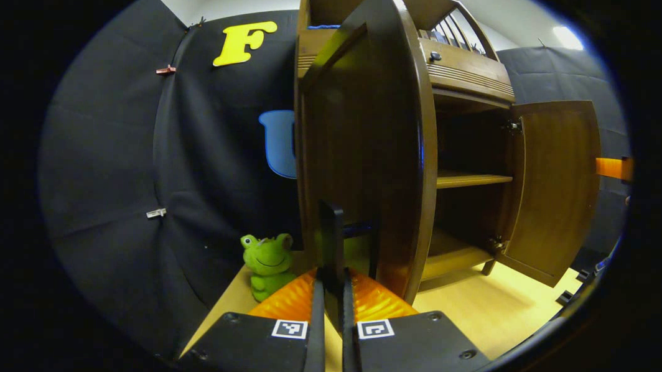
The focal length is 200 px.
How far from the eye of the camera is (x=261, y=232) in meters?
0.162

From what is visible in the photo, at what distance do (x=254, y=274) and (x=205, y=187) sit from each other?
0.317ft

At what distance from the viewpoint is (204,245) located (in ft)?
0.486

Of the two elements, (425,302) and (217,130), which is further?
(217,130)

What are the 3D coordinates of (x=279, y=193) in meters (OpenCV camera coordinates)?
(-0.041, 0.007, 0.155)

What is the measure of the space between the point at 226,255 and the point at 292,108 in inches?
6.23

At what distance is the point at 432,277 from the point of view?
3.10 inches

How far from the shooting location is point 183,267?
0.140 m

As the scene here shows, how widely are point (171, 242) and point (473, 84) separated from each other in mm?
251

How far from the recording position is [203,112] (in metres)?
0.129

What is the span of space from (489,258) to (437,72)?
11.3 cm

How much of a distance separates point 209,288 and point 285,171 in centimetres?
16.2

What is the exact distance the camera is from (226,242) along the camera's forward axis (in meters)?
0.155

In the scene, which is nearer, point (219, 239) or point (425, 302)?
point (425, 302)

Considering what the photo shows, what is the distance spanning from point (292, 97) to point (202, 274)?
202mm

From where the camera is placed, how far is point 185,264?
14.0 cm

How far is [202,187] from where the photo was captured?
141mm

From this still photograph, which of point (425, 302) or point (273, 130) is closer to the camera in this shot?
point (425, 302)

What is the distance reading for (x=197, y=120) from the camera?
5.09 inches

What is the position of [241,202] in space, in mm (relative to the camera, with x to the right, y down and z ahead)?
(-74, 16, 152)

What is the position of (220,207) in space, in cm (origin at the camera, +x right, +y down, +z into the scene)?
(-9.3, 2.1, 14.8)
